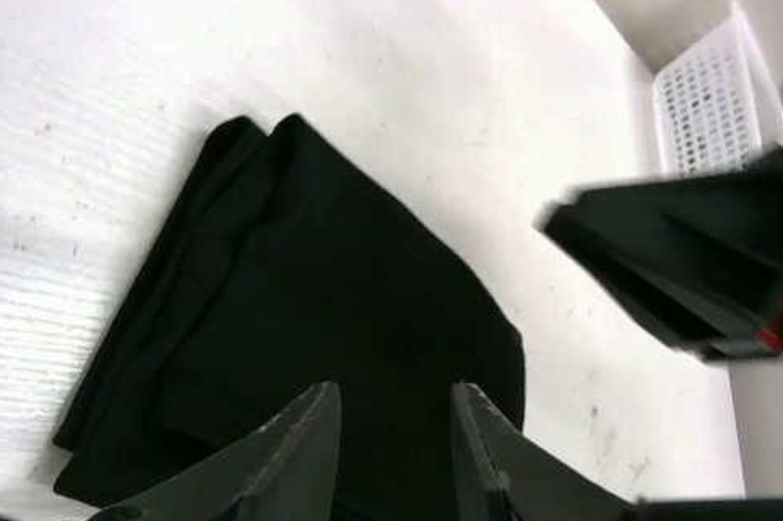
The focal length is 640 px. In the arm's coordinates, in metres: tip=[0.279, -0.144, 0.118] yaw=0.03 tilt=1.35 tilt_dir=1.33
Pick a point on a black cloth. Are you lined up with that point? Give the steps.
Black cloth: at (288, 276)
Going straight down, the gripper lands at: (190, 439)
Error right in the image ≈ 0.027 m
Error up in the image ≈ 0.064 m
Image right, in the arm's axes = (cos(yaw), sin(yaw)) = (cos(0.03), sin(0.03)) = (1.000, 0.030)
Image up, in the arm's axes = (-sin(yaw), cos(yaw)) = (-0.030, 1.000)
Move = error right * image right + error up * image up = 0.027 * (1.000, 0.030) + 0.064 * (-0.030, 1.000) = (0.025, 0.065) m
New position = tip + move = (0.279, -0.144) + (0.025, 0.065) = (0.304, -0.079) m
Distance to move = sqrt(0.025^2 + 0.065^2) = 0.070 m
Lined up (within 0.02 m)? 0.070 >= 0.02, so no
